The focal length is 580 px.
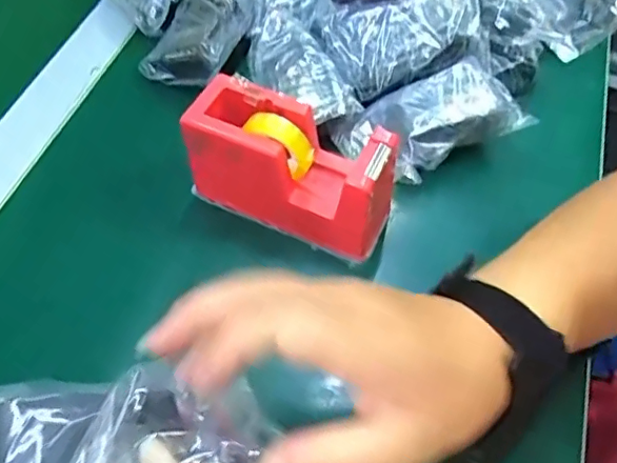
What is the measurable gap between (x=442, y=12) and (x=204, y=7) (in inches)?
7.33

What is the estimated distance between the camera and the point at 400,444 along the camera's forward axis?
0.21m

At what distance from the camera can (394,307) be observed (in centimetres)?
22.5

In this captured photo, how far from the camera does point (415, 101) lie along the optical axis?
417 mm

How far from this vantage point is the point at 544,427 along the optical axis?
337 mm

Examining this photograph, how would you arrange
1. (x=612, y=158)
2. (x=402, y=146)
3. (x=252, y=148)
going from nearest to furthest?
(x=252, y=148)
(x=402, y=146)
(x=612, y=158)

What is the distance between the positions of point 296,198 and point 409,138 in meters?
0.09

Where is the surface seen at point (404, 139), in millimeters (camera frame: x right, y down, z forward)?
(66, -63, 400)

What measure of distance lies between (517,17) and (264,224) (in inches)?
9.56

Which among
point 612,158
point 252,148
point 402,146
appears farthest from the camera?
point 612,158

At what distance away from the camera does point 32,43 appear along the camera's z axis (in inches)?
29.05

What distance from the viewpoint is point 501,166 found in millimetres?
420

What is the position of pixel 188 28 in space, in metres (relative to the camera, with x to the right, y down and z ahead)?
(-0.093, -0.158, 0.457)

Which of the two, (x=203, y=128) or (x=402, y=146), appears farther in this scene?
(x=402, y=146)

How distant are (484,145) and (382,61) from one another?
0.10 metres

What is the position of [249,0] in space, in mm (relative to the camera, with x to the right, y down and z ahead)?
(-50, -193, 489)

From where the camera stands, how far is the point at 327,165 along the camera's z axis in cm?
38.7

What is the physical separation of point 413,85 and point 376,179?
12.9 centimetres

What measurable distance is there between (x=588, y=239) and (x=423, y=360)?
0.14m

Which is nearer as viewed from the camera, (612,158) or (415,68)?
(415,68)

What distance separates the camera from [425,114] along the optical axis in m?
0.41

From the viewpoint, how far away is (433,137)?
1.312ft

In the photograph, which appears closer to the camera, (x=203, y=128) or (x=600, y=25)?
(x=203, y=128)
